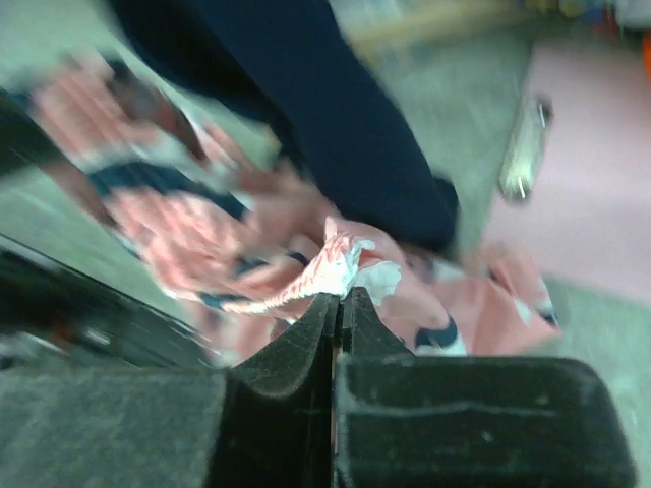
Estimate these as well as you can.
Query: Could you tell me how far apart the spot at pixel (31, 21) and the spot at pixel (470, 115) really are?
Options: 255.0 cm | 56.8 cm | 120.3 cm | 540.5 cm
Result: 56.8 cm
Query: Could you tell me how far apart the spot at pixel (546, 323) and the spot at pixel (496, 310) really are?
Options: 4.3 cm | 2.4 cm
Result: 4.3 cm
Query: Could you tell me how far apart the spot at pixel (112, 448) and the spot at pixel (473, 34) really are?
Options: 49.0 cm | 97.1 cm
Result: 49.0 cm
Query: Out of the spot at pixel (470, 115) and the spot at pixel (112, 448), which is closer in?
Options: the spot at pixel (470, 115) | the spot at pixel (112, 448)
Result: the spot at pixel (112, 448)
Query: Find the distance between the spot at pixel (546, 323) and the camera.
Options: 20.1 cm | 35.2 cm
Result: 35.2 cm
